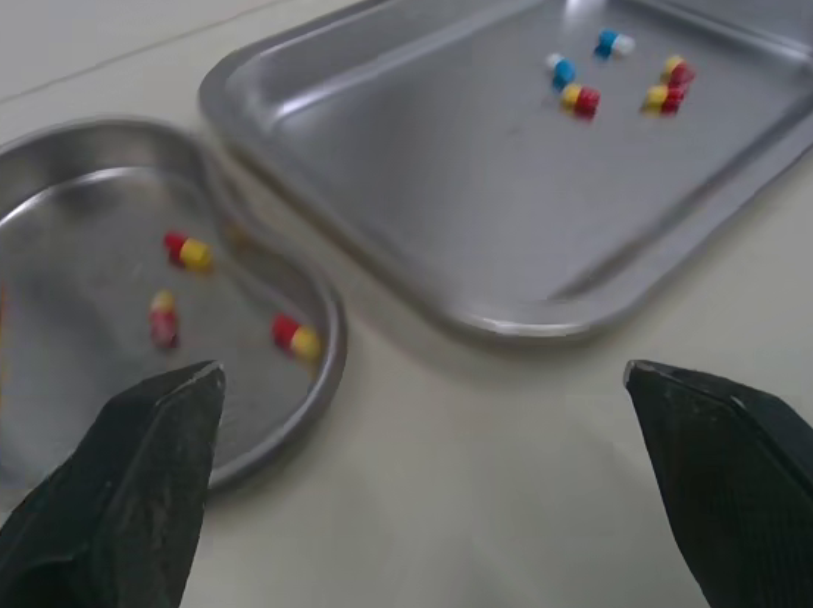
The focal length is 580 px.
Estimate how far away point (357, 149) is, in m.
0.256
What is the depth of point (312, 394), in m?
0.158
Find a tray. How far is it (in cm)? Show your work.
Location: (556, 237)
Endpoints: (241, 155), (800, 155)
Span in the image = 800 − 241 = 559 px
True span ≈ 21.5 cm
Distance from the camera = focal length × true span ÷ span in the image = 580 × 21.5 ÷ 559 = 22.3 cm
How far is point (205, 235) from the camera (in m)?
0.216
